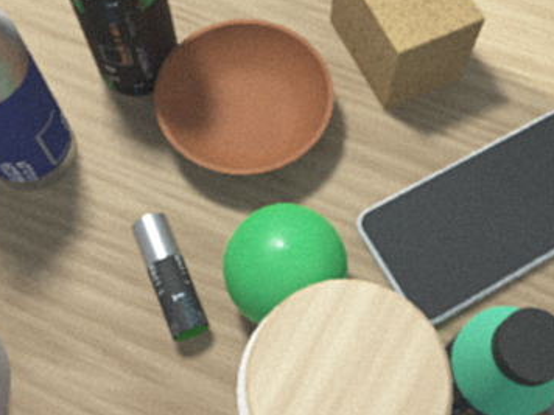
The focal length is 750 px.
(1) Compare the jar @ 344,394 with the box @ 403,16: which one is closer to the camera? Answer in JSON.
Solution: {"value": "jar"}
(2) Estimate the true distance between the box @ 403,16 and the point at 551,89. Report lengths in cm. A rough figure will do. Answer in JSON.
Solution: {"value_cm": 13}
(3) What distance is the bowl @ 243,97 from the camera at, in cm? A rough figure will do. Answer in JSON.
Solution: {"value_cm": 47}
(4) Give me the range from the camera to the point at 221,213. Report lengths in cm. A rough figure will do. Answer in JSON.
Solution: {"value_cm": 45}
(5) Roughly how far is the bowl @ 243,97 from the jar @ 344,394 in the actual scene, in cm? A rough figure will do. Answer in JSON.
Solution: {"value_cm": 24}
